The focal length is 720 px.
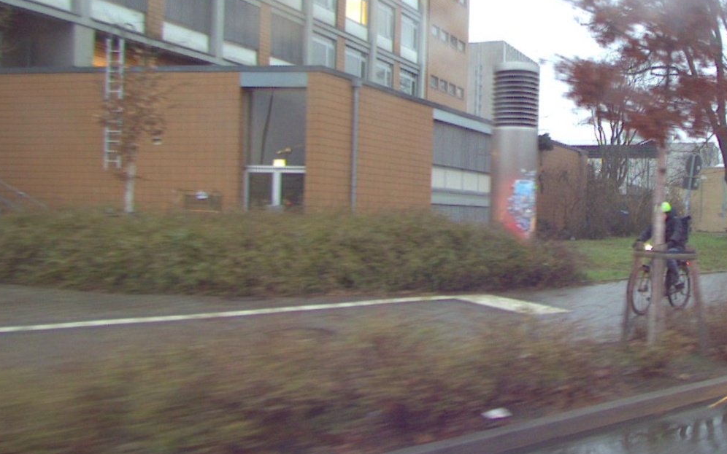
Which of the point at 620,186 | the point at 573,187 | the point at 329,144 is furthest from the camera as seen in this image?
the point at 620,186

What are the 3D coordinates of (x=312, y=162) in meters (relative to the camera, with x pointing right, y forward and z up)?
(-1.34, 19.98, 1.68)

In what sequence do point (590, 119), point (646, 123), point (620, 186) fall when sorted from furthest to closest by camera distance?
point (620, 186)
point (590, 119)
point (646, 123)

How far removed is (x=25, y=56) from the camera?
2861 cm

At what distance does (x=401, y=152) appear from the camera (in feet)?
76.6

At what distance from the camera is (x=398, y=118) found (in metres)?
23.1

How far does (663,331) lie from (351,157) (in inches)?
593

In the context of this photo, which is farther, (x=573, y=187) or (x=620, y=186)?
(x=620, y=186)

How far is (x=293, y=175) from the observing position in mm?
23349

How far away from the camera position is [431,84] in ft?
172

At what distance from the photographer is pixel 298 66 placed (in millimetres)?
20143

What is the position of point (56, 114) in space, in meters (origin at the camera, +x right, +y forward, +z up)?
(-9.13, 23.60, 3.30)

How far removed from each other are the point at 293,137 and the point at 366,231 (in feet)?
37.4

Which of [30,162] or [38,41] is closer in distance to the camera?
[30,162]

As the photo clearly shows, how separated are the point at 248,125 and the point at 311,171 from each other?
265cm

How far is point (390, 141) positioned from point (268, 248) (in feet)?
37.6

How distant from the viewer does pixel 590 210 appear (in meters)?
34.1

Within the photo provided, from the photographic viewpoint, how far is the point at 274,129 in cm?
2250

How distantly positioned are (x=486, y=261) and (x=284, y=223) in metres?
3.59

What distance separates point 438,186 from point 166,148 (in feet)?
30.2

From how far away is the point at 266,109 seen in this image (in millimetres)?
21985

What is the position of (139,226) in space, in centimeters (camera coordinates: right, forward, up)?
(-382, 1334, 2)

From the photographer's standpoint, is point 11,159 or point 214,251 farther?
point 11,159
